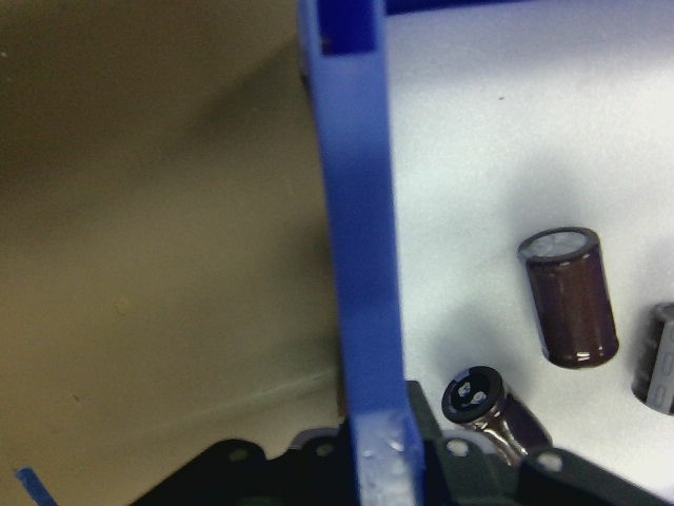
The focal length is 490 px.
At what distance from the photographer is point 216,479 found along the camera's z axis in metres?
0.102

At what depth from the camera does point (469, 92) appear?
20.4 cm

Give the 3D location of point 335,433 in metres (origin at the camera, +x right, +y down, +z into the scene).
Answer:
(-0.001, 0.044, 0.120)

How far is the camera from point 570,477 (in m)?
0.101

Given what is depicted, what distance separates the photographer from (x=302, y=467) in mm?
105

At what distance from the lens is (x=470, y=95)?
0.204 meters

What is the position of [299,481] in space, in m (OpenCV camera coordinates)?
(-0.009, 0.047, 0.101)

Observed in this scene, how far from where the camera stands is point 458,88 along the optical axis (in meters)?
0.203

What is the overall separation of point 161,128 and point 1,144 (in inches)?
2.51

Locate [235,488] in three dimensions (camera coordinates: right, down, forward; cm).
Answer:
(-2.2, 4.9, 10.2)

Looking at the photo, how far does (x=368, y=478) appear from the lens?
0.108 m

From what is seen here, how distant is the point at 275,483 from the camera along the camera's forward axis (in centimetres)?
10.1

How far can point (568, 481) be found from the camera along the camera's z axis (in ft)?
0.327
